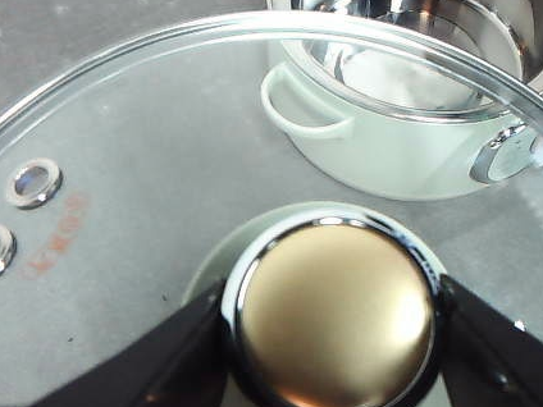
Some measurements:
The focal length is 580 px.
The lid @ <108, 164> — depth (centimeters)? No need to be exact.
52
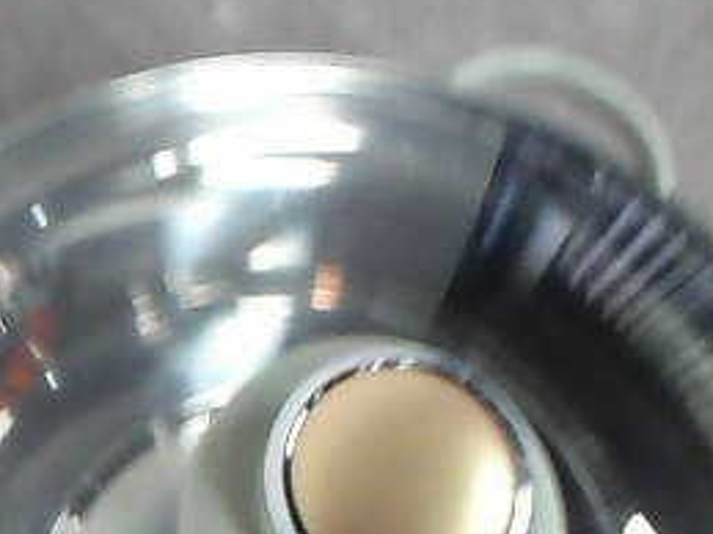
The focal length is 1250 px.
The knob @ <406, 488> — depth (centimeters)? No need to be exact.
21
